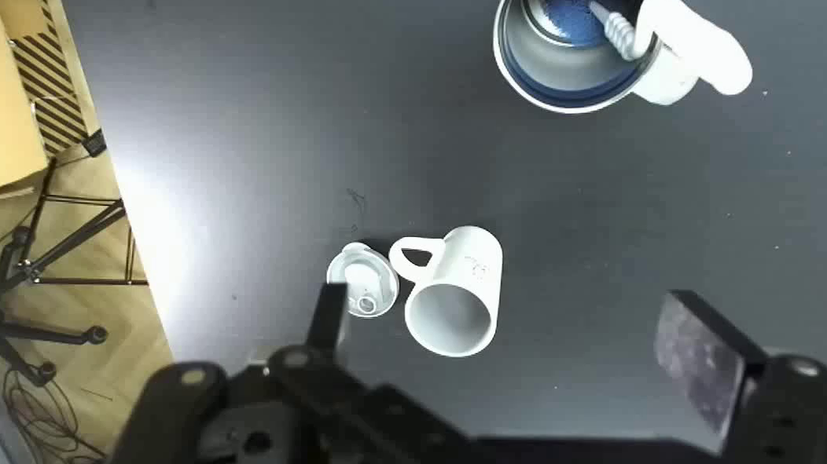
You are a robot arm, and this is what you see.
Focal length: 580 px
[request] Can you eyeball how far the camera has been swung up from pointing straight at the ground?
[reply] 31°
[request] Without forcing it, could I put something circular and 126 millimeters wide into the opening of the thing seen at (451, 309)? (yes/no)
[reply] no
